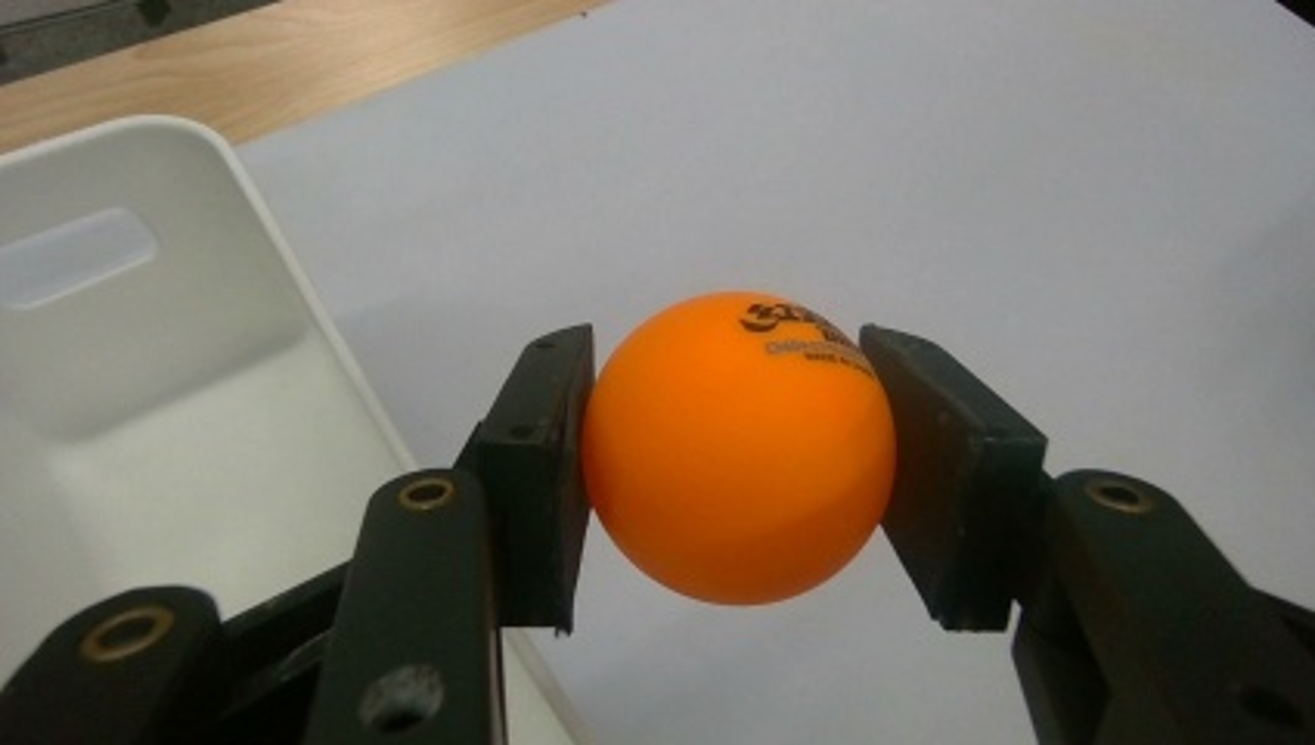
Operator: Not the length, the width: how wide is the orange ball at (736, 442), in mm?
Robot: 40 millimeters
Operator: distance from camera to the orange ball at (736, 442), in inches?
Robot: 3.1 inches
